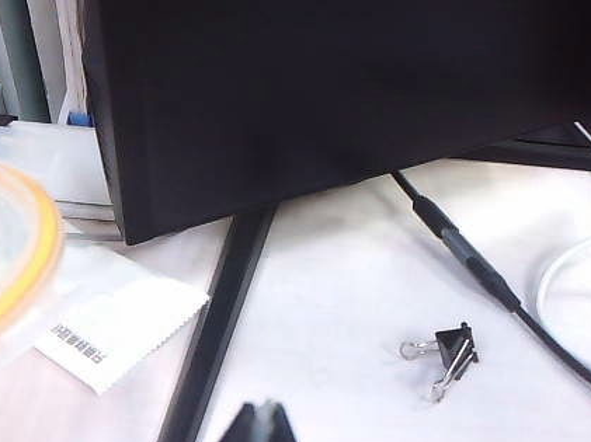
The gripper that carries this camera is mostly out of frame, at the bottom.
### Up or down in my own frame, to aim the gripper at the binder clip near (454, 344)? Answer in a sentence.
It's down in the gripper's frame.

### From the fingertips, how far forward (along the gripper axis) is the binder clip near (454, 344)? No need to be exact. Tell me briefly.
Approx. 16 cm.

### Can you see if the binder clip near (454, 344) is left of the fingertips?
No.

